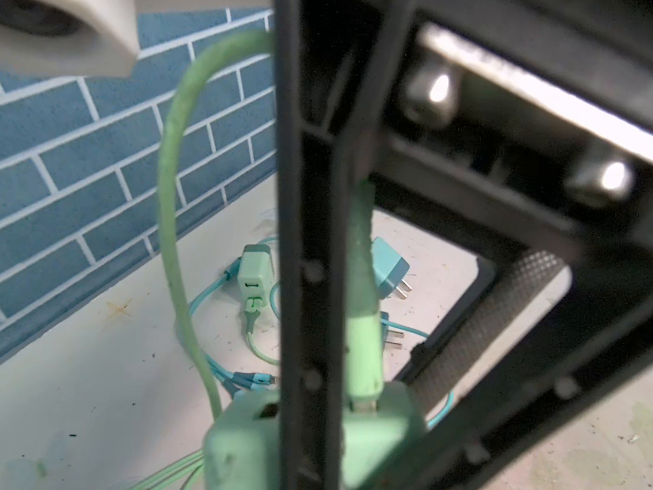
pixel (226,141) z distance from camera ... 55.3 centimetres
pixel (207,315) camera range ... 39.8 centimetres
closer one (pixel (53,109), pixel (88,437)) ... Pixel (88,437)
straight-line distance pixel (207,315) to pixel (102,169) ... 17.6 centimetres
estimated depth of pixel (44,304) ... 41.9 centimetres
